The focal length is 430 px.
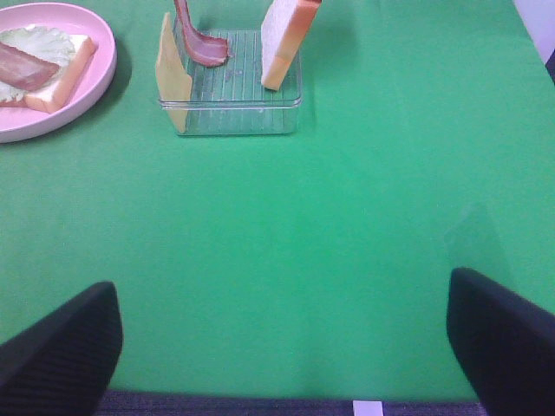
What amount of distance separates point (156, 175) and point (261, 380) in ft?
0.680

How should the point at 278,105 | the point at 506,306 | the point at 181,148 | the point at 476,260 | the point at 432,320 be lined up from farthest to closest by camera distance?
the point at 181,148, the point at 278,105, the point at 476,260, the point at 432,320, the point at 506,306

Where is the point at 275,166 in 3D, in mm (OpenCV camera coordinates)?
(-2, -24, 414)

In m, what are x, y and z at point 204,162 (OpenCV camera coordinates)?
(-0.071, -0.028, 0.418)

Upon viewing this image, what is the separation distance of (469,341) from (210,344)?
24.6 cm

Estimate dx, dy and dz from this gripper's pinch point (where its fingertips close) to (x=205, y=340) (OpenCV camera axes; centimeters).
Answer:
(-5.4, 7.9, 20.4)

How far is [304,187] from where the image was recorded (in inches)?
15.74

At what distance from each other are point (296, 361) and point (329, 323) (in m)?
0.037

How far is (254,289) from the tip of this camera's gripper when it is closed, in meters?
0.230

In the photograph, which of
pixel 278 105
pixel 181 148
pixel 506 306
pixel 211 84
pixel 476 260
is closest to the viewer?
pixel 506 306

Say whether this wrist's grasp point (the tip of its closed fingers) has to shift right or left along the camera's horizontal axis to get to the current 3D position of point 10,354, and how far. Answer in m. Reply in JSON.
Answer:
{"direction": "left", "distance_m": 0.050}

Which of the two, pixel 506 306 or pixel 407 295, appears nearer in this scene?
pixel 506 306

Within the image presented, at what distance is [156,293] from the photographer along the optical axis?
0.345 metres

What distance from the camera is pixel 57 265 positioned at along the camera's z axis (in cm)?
36.0

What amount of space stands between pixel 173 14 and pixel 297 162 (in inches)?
11.16

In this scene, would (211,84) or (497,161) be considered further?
(211,84)

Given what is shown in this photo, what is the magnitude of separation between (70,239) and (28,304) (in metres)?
0.059

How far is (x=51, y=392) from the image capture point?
0.284ft

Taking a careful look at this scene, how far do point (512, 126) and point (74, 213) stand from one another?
427 millimetres

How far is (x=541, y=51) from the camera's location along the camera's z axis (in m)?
0.496

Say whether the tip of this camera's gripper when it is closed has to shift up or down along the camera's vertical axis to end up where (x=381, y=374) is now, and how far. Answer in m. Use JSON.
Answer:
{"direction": "down", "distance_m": 0.098}

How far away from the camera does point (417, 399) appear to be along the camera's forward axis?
0.300 m

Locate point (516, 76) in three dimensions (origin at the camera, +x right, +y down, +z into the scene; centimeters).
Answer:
(26.0, -12.6, 47.7)

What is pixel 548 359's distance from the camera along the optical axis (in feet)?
0.264

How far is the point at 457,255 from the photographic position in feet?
1.176

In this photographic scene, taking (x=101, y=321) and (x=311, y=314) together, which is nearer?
(x=101, y=321)

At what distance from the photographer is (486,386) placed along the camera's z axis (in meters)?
0.103
